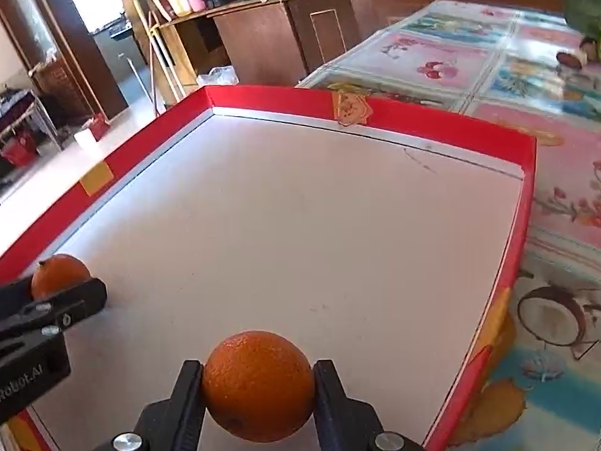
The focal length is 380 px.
In the picture, does the path from the red-rimmed white tray at (372, 241) to the orange at (256, 384) go down or up?
Answer: down
Horizontally in the image, is the red-rimmed white tray at (372, 241) on the left or the right of the orange at (256, 384)?
Answer: right
Camera-relative depth: does the red-rimmed white tray at (372, 241) move closer or farther to get to the orange at (256, 384)?
Answer: closer
